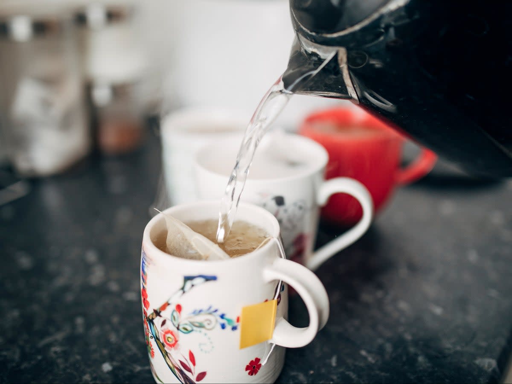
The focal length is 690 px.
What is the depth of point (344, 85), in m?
0.392
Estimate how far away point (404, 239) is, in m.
0.597
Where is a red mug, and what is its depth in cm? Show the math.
Pixel: (362, 159)
Opposite edges: (314, 113), (393, 189)
Size in the image = √((393 - 314)² + (189 - 113)²) = 110 px
True size ≈ 9.1 cm
Distance from the camera = focal length · true size / size in the image = 690 · 9.1 / 110 = 57.1 cm
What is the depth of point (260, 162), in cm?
53.3
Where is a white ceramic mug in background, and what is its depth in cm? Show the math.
Pixel: (286, 192)
Opposite edges: (199, 148), (364, 232)
Size in the image = √((364 - 199)² + (232 - 148)²) = 185 px
True size ≈ 13.1 cm
Distance from the camera = focal length · true size / size in the image = 690 · 13.1 / 185 = 48.9 cm
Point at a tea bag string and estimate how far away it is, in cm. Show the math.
Pixel: (277, 289)
Opposite edges: (264, 364), (279, 233)
Size in the image = √((279 - 264)² + (364 - 233)²) = 132 px
True size ≈ 7.8 cm
Distance from the camera = focal length · true size / size in the image = 690 · 7.8 / 132 = 40.8 cm
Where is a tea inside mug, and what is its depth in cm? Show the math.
Pixel: (205, 241)
Opposite edges: (155, 239), (265, 240)
Size in the image = √((265 - 155)² + (240 - 239)²) = 110 px
True size ≈ 6.6 cm
Distance from the camera = focal length · true size / size in the image = 690 · 6.6 / 110 = 41.4 cm
